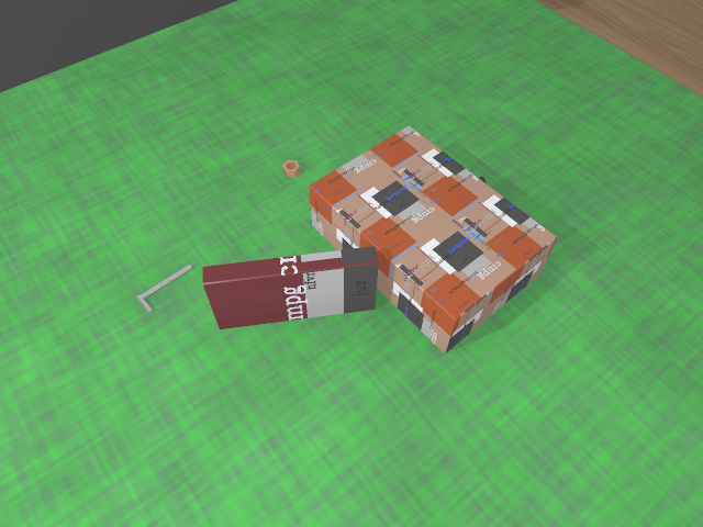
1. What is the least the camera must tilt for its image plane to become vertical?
Roughly 55 degrees.
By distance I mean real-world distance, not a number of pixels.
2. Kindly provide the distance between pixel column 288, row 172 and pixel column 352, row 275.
Roughly 0.153 m.
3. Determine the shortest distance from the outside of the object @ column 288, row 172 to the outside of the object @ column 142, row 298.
Roughly 0.117 m.
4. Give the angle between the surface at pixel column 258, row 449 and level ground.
Roughly 0 degrees.
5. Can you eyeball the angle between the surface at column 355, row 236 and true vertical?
Roughly 1 degree.
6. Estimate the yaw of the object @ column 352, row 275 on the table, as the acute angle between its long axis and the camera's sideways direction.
Roughly 9 degrees.
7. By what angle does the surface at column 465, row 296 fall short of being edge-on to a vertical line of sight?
Roughly 90 degrees.
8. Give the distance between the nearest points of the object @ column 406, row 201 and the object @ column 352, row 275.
Roughly 0.006 m.
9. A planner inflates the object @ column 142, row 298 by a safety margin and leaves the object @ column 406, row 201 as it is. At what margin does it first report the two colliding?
Roughly 0.099 m.
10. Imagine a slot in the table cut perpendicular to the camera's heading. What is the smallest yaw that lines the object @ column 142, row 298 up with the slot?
Roughly 42 degrees.
